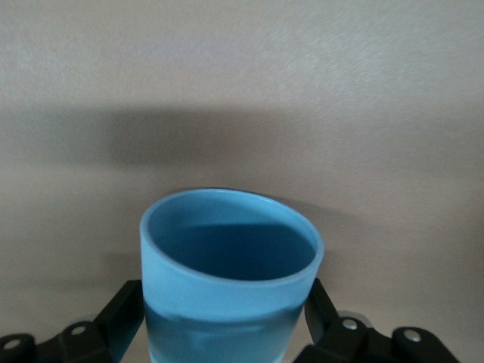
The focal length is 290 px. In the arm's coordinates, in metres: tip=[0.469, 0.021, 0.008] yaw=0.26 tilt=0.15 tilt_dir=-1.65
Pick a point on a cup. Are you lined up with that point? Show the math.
Cup: at (231, 257)
Where the gripper would land: (226, 280)
Offset right in the image ~ 0.003 m
Offset up in the image ~ 0.015 m
Image right, in the arm's axes = (cos(yaw), sin(yaw)) = (cos(0.26), sin(0.26)) = (0.966, 0.257)
Image up, in the arm's axes = (-sin(yaw), cos(yaw)) = (-0.257, 0.966)
Move = offset right * image right + offset up * image up = 0.003 * (0.966, 0.257) + 0.015 * (-0.257, 0.966) = (-0.001, 0.015) m
Goal = tip + move = (0.469, 0.021) + (-0.001, 0.015) = (0.468, 0.036) m
Length of the move = sqrt((-0.001)**2 + 0.015**2) = 0.015 m
Lined up (within 0.02 m)? 0.015 < 0.02, so yes
